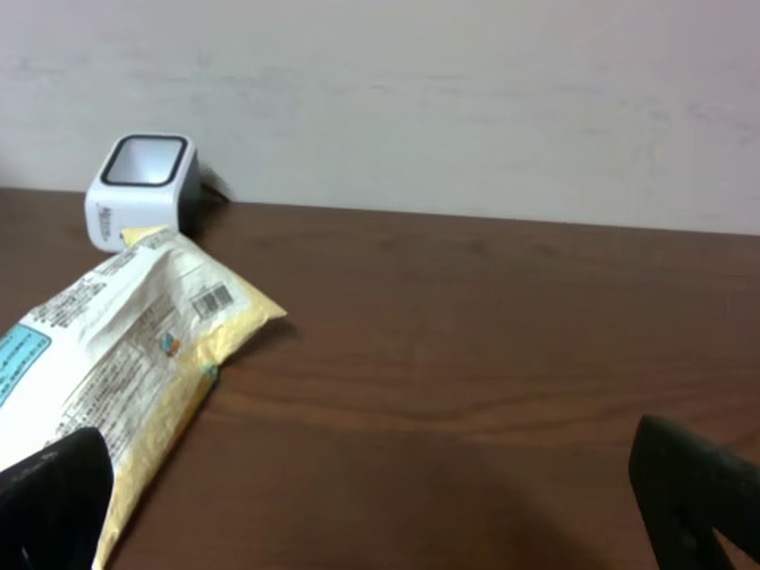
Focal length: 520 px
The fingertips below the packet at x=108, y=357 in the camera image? Yes.
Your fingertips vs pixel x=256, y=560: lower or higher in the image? The fingertips are higher in the image.
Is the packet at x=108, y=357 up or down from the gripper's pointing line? Move down.
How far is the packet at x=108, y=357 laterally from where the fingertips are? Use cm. 13.6 centimeters left, more or less.
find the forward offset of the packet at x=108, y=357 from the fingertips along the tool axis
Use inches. 6.3 inches or so.
